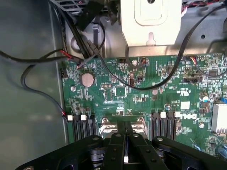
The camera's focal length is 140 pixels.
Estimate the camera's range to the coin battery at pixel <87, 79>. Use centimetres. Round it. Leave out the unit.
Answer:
21
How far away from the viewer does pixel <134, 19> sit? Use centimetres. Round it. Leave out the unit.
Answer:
11
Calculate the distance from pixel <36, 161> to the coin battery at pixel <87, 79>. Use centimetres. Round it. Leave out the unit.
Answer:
14
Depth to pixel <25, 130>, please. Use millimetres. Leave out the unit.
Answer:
135
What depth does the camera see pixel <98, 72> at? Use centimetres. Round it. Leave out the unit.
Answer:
21
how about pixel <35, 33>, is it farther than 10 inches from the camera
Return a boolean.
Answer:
False
